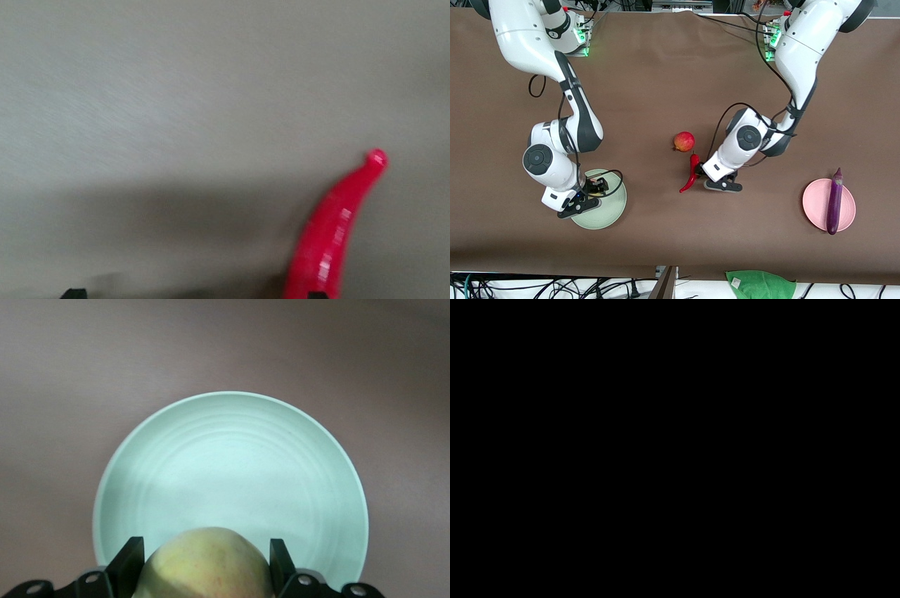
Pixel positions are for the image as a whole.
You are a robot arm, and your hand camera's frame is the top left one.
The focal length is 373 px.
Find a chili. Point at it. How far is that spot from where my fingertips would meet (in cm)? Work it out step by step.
Where the fingertips would meet: pixel (198, 297), depth ~ 16.4 cm
Chili: pixel (329, 240), depth ~ 17.6 cm
Ahead = object depth - fingertip depth = 17.6 - 16.4 = 1.2 cm
Right of the fingertips ~ 6.1 cm
Down from the fingertips ~ -2.3 cm
Total distance = sqrt(ahead**2 + right**2 + down**2) = sqrt(1.2**2 + 6.1**2 + (-2.3)**2) = 6.6 cm
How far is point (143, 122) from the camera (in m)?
0.180
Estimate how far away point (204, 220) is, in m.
0.183
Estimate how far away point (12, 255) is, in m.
0.167
